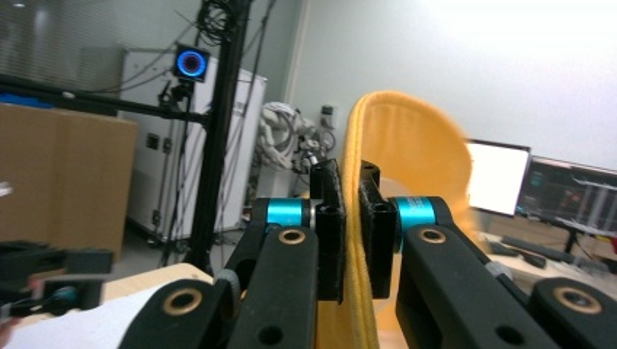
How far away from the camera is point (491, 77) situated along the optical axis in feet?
9.119

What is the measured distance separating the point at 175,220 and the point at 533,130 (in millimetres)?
2809

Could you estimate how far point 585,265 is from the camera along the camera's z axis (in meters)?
1.430

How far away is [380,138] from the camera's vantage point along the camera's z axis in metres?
0.197

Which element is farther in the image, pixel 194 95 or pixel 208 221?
pixel 208 221

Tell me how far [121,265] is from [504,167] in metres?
2.146

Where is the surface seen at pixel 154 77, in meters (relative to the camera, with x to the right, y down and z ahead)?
(-1.004, -0.629, 2.056)

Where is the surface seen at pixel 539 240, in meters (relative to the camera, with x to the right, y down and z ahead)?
(1.575, 0.457, 2.143)

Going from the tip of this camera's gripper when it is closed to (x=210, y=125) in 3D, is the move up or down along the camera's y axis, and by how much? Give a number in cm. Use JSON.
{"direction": "up", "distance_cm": 22.6}

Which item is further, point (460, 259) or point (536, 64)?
point (536, 64)

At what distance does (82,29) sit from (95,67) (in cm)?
25.1

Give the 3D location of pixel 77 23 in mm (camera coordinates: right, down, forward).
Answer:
(-1579, -1027, 2147)

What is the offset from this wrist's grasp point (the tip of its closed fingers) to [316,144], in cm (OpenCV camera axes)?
(7.6, -32.1, 329.8)

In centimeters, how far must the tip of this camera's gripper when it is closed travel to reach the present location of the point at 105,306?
64.2

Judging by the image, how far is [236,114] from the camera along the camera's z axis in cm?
242.3

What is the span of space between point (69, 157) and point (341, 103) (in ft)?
8.652

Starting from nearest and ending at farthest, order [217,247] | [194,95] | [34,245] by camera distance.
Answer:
[34,245], [194,95], [217,247]

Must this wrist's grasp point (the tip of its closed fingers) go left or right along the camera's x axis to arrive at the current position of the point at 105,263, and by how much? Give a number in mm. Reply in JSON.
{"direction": "left", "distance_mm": 210}

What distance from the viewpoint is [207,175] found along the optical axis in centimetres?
145.9

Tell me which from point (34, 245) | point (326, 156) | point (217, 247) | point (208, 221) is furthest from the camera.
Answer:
point (326, 156)

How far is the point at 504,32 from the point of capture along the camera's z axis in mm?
2722

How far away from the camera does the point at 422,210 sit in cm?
8.2

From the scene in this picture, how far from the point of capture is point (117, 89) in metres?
2.266

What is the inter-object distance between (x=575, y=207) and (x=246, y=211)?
95.93 inches

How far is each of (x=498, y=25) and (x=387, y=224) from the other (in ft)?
11.147

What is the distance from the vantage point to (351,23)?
3.486m

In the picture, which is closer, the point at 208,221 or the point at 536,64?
the point at 208,221
